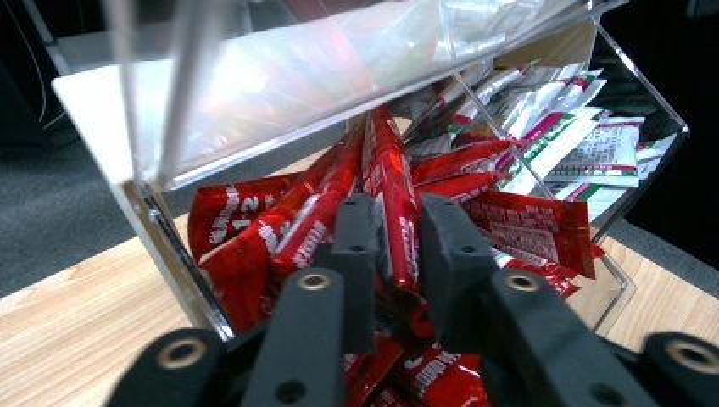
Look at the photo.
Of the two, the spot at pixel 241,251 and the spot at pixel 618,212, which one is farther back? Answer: The spot at pixel 618,212.
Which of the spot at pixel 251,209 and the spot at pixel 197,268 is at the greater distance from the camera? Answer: The spot at pixel 251,209.
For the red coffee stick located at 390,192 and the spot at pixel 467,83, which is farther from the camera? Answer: The spot at pixel 467,83.
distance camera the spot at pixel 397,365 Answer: 88 mm.
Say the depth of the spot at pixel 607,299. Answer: 356 mm.
